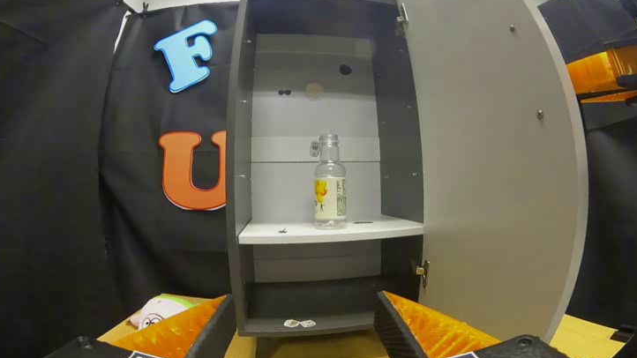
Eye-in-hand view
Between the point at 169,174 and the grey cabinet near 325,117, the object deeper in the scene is the point at 169,174.
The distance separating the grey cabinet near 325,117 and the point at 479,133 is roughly 460mm.
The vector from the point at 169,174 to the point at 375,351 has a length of 834mm.
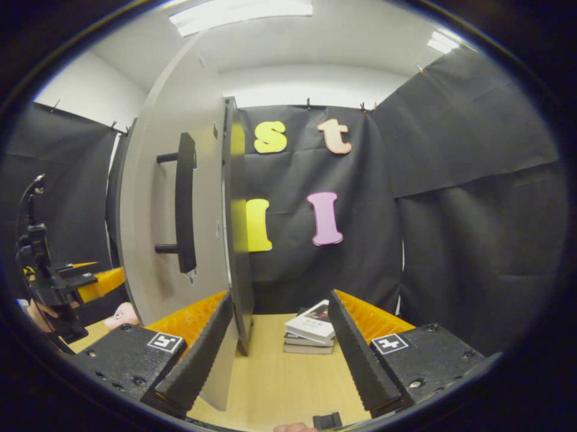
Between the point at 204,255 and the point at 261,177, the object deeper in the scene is the point at 261,177.
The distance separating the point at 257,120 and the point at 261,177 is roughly 511mm.
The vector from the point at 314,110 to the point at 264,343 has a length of 1649mm.
